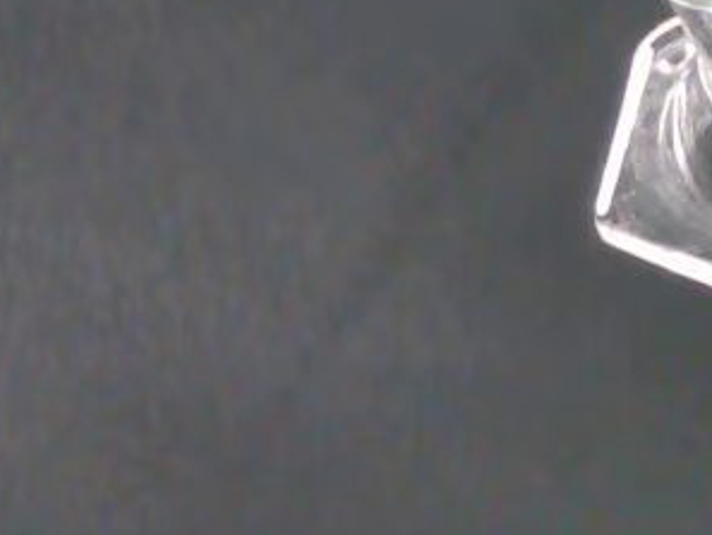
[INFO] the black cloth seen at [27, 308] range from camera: 32.6 centimeters
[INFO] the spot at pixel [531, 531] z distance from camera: 41.0 centimeters
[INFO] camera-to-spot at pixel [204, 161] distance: 32.7 centimeters
